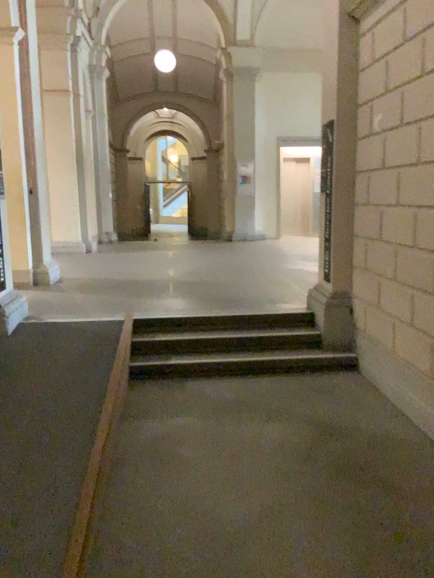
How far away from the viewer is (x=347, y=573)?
94.7 inches

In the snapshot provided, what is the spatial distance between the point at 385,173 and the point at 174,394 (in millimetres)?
2392

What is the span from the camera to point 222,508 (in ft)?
9.60

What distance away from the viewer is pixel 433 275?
363 cm

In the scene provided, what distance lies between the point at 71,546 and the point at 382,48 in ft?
13.0

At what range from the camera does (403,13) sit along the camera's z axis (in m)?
3.94

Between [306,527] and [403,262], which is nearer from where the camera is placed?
[306,527]

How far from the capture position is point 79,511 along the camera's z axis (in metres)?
2.70

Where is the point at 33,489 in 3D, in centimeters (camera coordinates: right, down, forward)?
(-90, 98, 285)

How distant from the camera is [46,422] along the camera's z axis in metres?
3.52

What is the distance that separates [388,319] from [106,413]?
2237mm

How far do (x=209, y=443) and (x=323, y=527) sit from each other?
3.65 ft

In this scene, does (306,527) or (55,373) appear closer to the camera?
(306,527)

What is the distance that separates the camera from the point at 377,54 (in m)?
4.50

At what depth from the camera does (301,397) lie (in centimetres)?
455

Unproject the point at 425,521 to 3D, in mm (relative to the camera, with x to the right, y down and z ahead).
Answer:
(1012, 1132, 2772)

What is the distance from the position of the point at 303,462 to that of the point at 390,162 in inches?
90.0

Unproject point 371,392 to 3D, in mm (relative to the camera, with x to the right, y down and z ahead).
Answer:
(1264, 845, 4689)

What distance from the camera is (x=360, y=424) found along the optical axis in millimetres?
3959

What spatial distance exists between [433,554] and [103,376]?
253 centimetres
